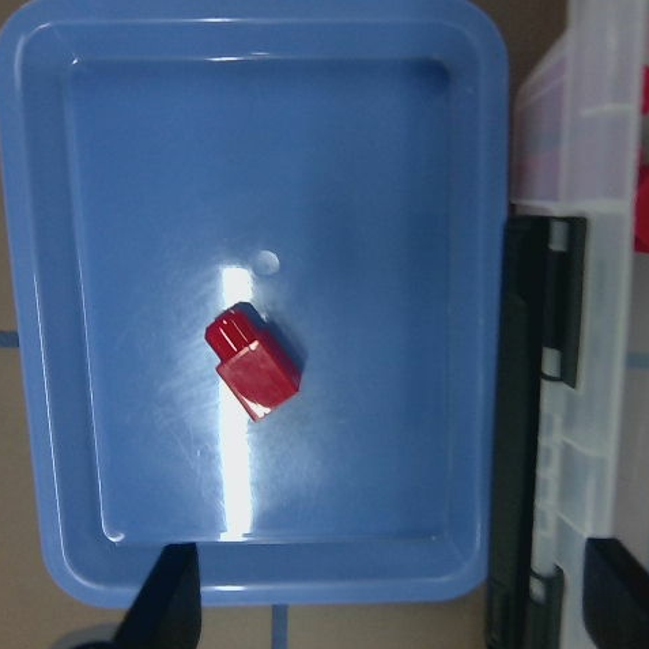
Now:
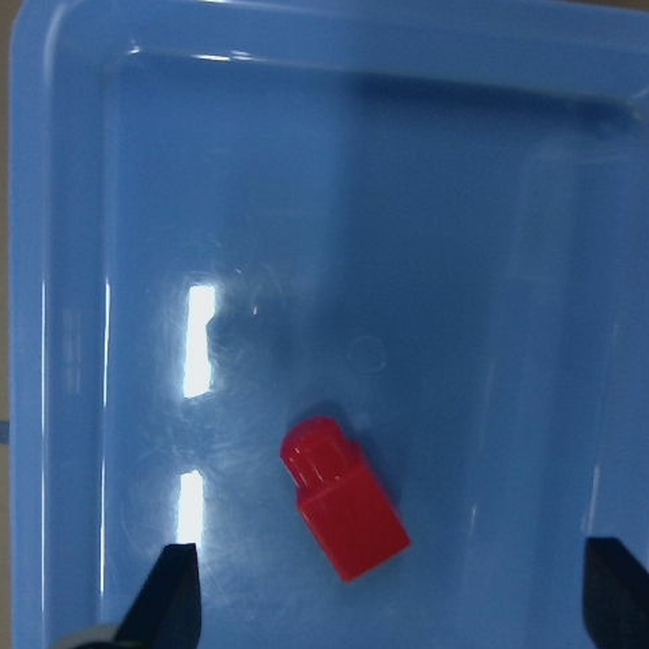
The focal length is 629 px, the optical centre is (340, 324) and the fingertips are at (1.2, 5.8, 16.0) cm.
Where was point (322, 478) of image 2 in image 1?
[235, 349]
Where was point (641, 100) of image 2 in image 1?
[442, 55]
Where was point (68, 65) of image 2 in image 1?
[32, 78]
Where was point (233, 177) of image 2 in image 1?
[157, 144]
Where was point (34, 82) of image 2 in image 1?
[11, 92]
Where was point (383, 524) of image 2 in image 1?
[279, 378]
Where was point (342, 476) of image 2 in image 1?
[246, 346]
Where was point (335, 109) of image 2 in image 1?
[224, 88]
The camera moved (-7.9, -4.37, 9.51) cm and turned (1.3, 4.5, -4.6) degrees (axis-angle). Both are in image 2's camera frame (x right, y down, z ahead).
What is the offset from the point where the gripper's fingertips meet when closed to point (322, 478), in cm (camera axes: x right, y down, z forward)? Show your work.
Match in image 1: (235, 349)
Lens distortion: small
Without the rotation = (235, 349) rotated by (-1.3, -4.5, 4.6) degrees = (181, 353)
Shift in x = 181 − 322 = -141 px
Pixels from centre = 181 − 340 = -159 px
Depth = (focal length × move right − pixels from centre × move ahead) / shift = (629 × (-7.9) − (-159) × 9.51) / (-141) = (-4969.1 − (-1512.09)) / (-141) = -3457.01 / (-141) = 24.5 cm
Right of the camera = (x − centre x) × depth / focal length = (322 − 340) × 24.5 / 629 = -0.7 cm
Down from the camera = (y − centre y) × depth / focal length = (478 − 324) × 24.5 / 629 = 6.0 cm
From the fingertips = (right, down, depth) − fingertips = (-0.7, 6.0, 24.5) − (1.2, 5.8, 16.0) = (-1.9, 0.2, 8.5) cm
If I closed now, would that point be between the fingertips? no
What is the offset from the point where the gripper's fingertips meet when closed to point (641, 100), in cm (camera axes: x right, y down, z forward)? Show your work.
Match in image 1: (442, 55)
Lens distortion: small
Without the rotation = (442, 55) rotated by (-1.3, -4.5, 4.6) degrees = (411, 81)
Shift in x = 411 − 641 = -230 px
Pixels from centre = 411 − 340 = 71 px
Depth = (focal length × move right − pixels from centre × move ahead) / shift = (629 × (-7.9) − 71 × 9.51) / (-230) = (-4969.1 − 675.21) / (-230) = -5644.31 / (-230) = 24.5 cm
Right of the camera = (x − centre x) × depth / focal length = (641 − 340) × 24.5 / 629 = 11.7 cm
Down from the camera = (y − centre y) × depth / focal length = (100 − 324) × 24.5 / 629 = -8.7 cm
From the fingertips = (right, down, depth) − fingertips = (11.7, -8.7, 24.5) − (1.2, 5.8, 16.0) = (10.5, -14.5, 8.5) cm
If I closed now, would that point be between the fingertips? no
